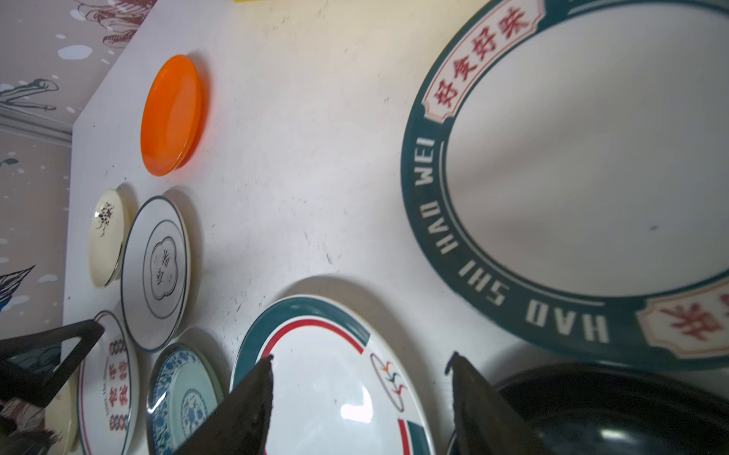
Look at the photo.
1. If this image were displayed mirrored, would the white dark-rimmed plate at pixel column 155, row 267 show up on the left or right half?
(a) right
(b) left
a
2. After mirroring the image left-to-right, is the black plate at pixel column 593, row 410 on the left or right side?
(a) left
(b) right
a
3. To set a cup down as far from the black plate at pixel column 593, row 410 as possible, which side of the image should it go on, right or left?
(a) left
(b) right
a
